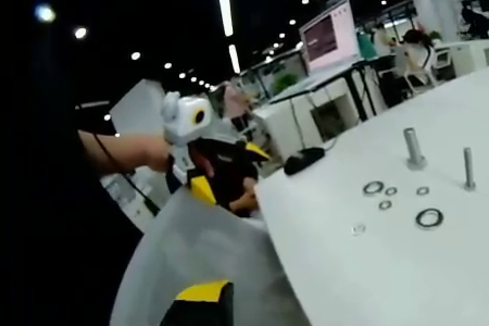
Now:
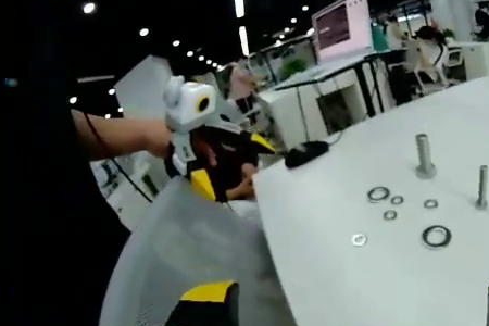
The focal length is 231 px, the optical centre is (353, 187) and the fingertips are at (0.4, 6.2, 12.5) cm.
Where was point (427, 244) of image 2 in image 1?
[421, 225]
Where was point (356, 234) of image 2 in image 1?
[355, 224]
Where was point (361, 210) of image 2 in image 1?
[358, 203]
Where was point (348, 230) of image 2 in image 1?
[346, 223]
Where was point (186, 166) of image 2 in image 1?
[186, 175]
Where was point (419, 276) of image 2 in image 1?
[415, 255]
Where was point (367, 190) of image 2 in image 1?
[363, 186]
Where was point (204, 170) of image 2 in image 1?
[204, 177]
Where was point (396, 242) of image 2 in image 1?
[391, 228]
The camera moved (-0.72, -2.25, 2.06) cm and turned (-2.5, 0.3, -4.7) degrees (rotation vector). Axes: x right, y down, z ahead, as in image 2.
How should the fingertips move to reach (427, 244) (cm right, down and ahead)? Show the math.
In image 1: (421, 225)
Lens distortion: small
With the camera's turn undone = (421, 225) rotated by (2.5, -0.3, 4.7) degrees = (416, 220)
Disparity in y = 220 - 244 = -24 px
Pixels from centre = 220 - 187 = 33 px
Depth = (focal length × move down - pixels from centre × move ahead) / disparity = (231 × (-2.25) - 33 × 2.06) / (-24) = (-519.75 - 67.98) / (-24) = -587.73 / (-24) = 24.5 cm
Right of the camera ≈ 8.4 cm
Down from the camera ≈ 6.4 cm
From the fingertips = (right, down, depth) - fingertips = (8.4, 6.4, 24.5) - (0.4, 6.2, 12.5) = (8.0, 0.2, 12.0) cm
If I closed now, would that point be between the fingertips? no
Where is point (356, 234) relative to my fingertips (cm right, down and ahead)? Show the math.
In image 1: (355, 224)
Lens distortion: small
With the camera's turn undone = (355, 224) rotated by (2.5, -0.3, 4.7) degrees = (351, 214)
Disparity in y = 214 - 234 = -20 px
Pixels from centre = 214 - 187 = 27 px
Depth = (focal length × move down - pixels from centre × move ahead) / disparity = (231 × (-2.25) - 27 × 2.06) / (-20) = (-519.75 - 55.62) / (-20) = -575.37 / (-20) = 28.8 cm
Right of the camera = (x - centre x) × depth / focal length = (356 - 353) × 28.8 / 231 = 0.4 cm
Down from the camera = (y - centre y) × depth / focal length = (234 - 187) × 28.8 / 231 = 5.9 cm
From the fingertips = (right, down, depth) - fingertips = (0.4, 5.9, 28.8) - (0.4, 6.2, 12.5) = (0.0, -0.3, 16.3) cm
If I closed now, would that point be between the fingertips? no
